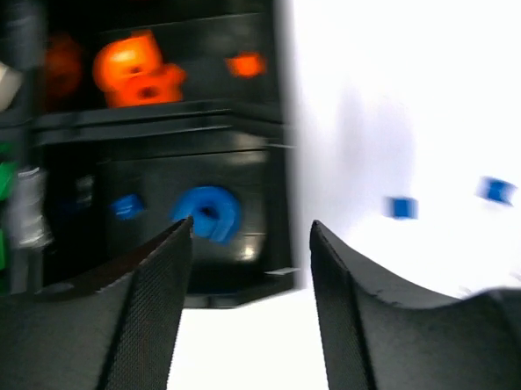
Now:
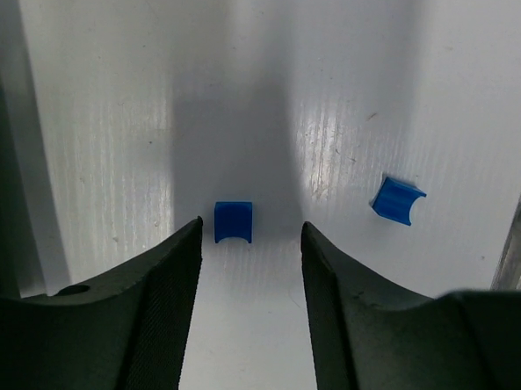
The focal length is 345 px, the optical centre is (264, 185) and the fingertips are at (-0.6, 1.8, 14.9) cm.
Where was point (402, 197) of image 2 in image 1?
[502, 188]
